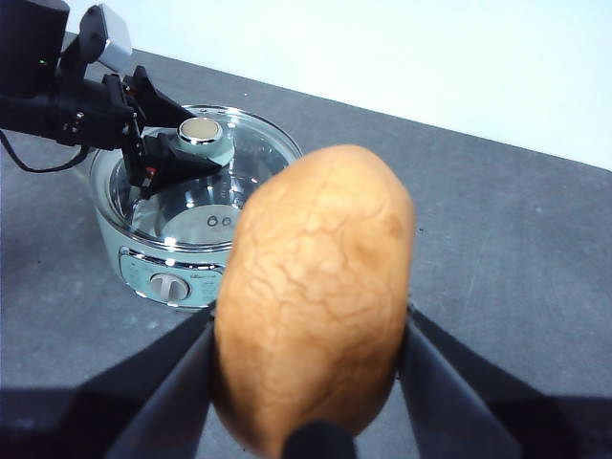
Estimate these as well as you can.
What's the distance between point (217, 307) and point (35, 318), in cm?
Approx. 48.9 centimetres.
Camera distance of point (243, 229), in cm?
Approx. 10.8 centimetres.
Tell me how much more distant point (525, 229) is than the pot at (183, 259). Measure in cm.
Approx. 25.9 centimetres.
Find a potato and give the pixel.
(316, 297)
